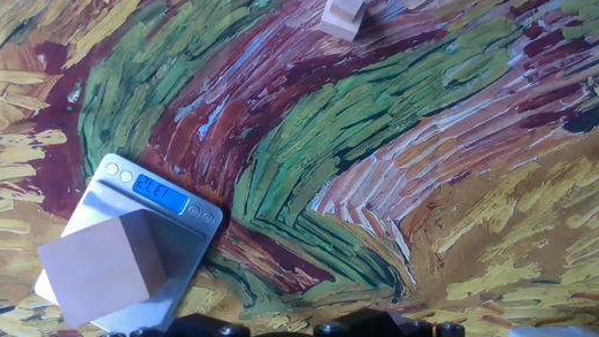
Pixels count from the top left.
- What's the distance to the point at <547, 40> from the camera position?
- 43.4 cm.
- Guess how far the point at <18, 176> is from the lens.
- 41.7 cm.
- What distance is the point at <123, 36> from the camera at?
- 42.0 cm.
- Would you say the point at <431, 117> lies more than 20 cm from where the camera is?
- Yes.
